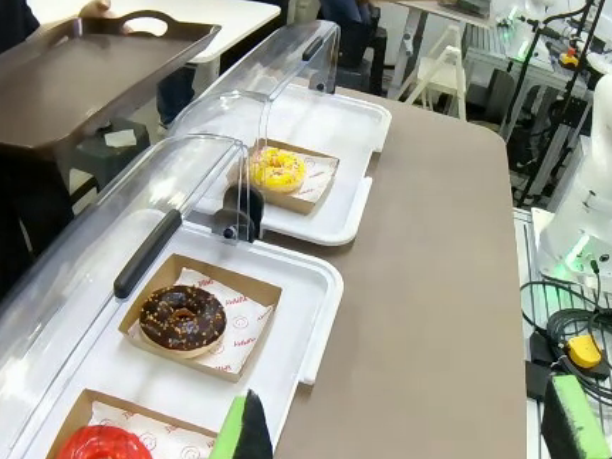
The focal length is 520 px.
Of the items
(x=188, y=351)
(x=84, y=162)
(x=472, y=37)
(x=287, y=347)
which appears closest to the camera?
(x=188, y=351)

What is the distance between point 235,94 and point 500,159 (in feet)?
1.954

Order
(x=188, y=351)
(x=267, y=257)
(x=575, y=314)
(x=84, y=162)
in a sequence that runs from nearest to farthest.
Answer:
(x=188, y=351)
(x=267, y=257)
(x=575, y=314)
(x=84, y=162)

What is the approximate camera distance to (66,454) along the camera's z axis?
38.6 centimetres

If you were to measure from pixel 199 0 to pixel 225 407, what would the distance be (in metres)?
1.433

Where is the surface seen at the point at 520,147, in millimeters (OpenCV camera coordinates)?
(1185, -467, 2672)

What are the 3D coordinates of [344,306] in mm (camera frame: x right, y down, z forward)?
(46, 93, 621)

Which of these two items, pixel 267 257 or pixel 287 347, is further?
pixel 267 257

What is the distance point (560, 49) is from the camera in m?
2.434

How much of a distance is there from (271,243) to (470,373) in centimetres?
30.6

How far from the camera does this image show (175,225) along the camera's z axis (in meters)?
0.399

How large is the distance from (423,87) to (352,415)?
1710 mm

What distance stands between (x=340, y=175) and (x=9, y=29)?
21.78 inches

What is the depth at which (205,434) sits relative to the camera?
44.1 cm

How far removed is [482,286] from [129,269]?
0.499 meters

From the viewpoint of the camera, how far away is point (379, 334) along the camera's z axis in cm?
59.4

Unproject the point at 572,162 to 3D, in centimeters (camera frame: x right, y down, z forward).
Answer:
(130.7, -33.9, 228.8)

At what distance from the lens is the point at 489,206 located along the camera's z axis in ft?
2.750

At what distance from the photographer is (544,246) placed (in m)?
1.007

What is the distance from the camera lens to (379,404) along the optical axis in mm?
519

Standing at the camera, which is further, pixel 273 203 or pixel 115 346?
pixel 273 203

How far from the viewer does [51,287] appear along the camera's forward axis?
0.357 m

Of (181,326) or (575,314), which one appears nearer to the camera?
(181,326)
